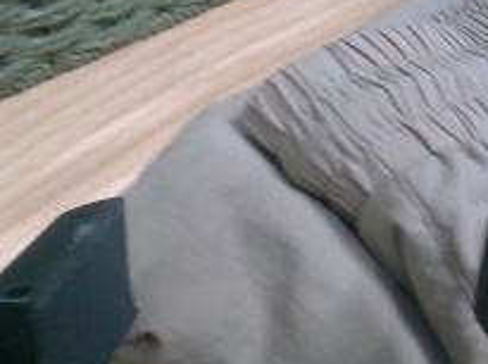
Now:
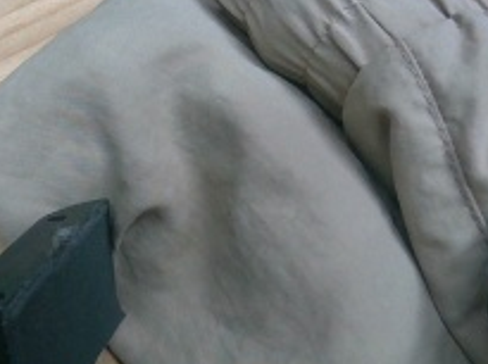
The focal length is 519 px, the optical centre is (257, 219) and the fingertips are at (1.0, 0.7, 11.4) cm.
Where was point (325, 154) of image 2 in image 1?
[348, 257]
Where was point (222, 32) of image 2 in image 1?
[260, 159]
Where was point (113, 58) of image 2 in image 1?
[186, 187]
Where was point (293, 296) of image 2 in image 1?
out of view
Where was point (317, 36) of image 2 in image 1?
[335, 170]
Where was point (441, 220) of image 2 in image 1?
[444, 302]
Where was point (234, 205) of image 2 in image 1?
[291, 305]
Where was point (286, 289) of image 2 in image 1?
out of view
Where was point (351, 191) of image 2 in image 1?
[374, 286]
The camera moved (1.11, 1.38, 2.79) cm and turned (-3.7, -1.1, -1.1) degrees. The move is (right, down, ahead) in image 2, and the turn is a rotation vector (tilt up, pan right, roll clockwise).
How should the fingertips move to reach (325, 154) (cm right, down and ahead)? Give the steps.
Match in image 1: (348, 257)
Lens distortion: small
Without the rotation = (348, 257) rotated by (3.7, 1.1, 1.1) degrees = (358, 225)
Parallax in y = 225 - 154 = 71 px
Pixels from centre = 225 - 219 = 6 px
Depth = (focal length × move down - pixels from centre × move ahead) / parallax = (519 × 1.38 - 6 × 2.79) / 71 = (716.22 - 16.74) / 71 = 699.48 / 71 = 9.9 cm
Right of the camera = (x - centre x) × depth / focal length = (325 - 257) × 9.9 / 519 = 1.3 cm
Down from the camera = (y - centre y) × depth / focal length = (154 - 219) × 9.9 / 519 = -1.2 cm
From the fingertips = (right, down, depth) - fingertips = (1.3, -1.2, 9.9) - (1.0, 0.7, 11.4) = (0.3, -1.9, -1.5) cm
Between the fingers? no
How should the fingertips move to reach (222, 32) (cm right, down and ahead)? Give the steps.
Match in image 1: (260, 159)
Lens distortion: small
Without the rotation = (260, 159) rotated by (3.7, 1.1, 1.1) degrees = (272, 125)
Parallax in y = 125 - 32 = 93 px
Pixels from centre = 125 - 219 = -94 px
Depth = (focal length × move down - pixels from centre × move ahead) / parallax = (519 × 1.38 - (-94) × 2.79) / 93 = (716.22 - (-262.26)) / 93 = 978.48 / 93 = 10.5 cm
Right of the camera = (x - centre x) × depth / focal length = (222 - 257) × 10.5 / 519 = -0.7 cm
Down from the camera = (y - centre y) × depth / focal length = (32 - 219) × 10.5 / 519 = -3.8 cm
From the fingertips = (right, down, depth) - fingertips = (-0.7, -3.8, 10.5) - (1.0, 0.7, 11.4) = (-1.7, -4.5, -0.9) cm
Between the fingers? no
